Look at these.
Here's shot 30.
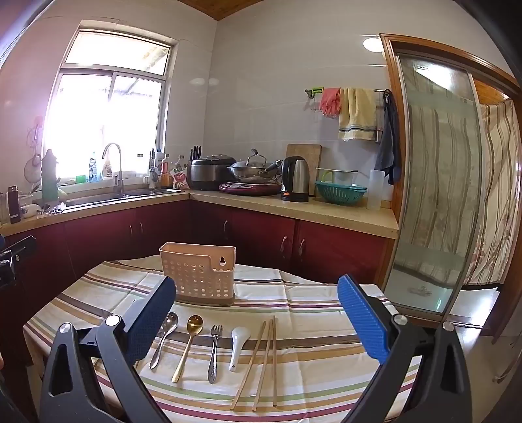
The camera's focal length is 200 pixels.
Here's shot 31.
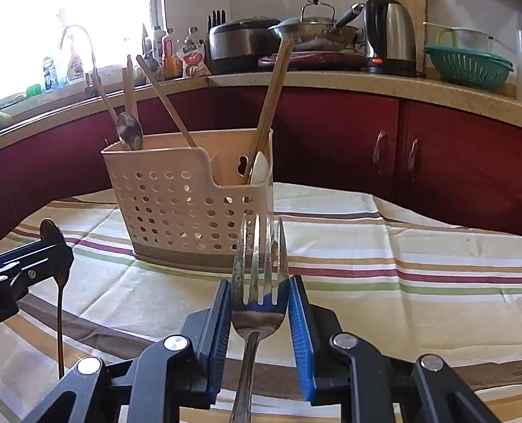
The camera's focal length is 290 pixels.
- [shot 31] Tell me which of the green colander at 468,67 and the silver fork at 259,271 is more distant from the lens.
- I'd go with the green colander.
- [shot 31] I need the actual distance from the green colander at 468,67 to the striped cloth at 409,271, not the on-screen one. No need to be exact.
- About 0.67 metres.
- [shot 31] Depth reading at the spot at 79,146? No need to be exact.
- Approximately 0.74 metres.
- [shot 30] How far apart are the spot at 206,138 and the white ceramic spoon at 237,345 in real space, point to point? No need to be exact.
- I'd say 1.91 metres.
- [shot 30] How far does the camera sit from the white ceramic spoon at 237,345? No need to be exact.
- I'd estimate 0.34 metres.
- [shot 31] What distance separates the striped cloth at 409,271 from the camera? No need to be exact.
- Approximately 0.29 metres.
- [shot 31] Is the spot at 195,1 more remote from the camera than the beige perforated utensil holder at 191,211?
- Yes.
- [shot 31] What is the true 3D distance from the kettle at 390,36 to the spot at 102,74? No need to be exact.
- Somewhere around 1.30 metres.
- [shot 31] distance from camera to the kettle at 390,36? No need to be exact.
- Estimated at 0.60 metres.
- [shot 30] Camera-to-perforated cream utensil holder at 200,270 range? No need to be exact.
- Close to 0.45 metres.
